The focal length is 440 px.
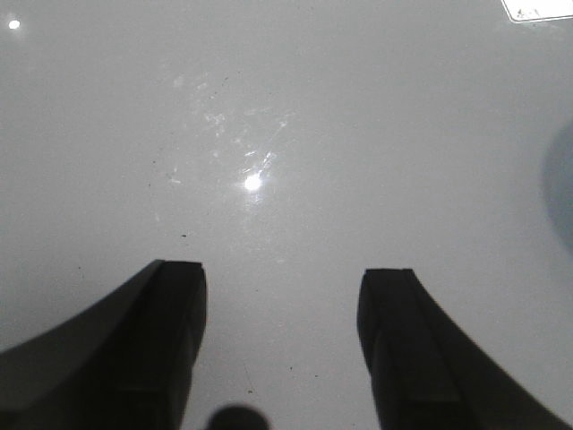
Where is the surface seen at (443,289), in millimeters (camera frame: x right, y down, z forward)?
(102, 61, 287)

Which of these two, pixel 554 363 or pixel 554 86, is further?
pixel 554 86

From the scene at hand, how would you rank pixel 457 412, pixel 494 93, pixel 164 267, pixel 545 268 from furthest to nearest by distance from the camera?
pixel 494 93 → pixel 545 268 → pixel 164 267 → pixel 457 412

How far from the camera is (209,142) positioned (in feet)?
1.155

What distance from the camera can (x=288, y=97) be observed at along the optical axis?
1.215 ft

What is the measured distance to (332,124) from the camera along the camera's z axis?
1.163 feet

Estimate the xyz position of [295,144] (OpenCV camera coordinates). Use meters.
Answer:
(0.007, -0.040, 0.347)

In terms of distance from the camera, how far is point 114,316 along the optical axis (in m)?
0.085

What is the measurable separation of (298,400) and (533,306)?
0.158m

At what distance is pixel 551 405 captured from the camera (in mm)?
253

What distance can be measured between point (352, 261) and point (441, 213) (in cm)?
7.4

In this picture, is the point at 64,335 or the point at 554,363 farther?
the point at 554,363

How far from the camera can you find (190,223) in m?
0.319

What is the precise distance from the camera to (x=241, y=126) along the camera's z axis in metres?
0.358

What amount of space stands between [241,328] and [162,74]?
0.767 feet

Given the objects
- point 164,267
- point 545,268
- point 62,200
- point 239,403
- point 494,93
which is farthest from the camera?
point 494,93

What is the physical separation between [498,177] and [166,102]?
27.0cm

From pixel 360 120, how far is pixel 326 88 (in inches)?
1.73

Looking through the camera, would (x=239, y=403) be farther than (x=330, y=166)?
No

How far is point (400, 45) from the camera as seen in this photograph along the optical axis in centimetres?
39.1

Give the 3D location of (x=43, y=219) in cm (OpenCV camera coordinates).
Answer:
(-18.0, 1.8, 32.7)

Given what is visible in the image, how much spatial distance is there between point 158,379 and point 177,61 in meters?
0.362

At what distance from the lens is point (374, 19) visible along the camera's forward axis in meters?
0.408
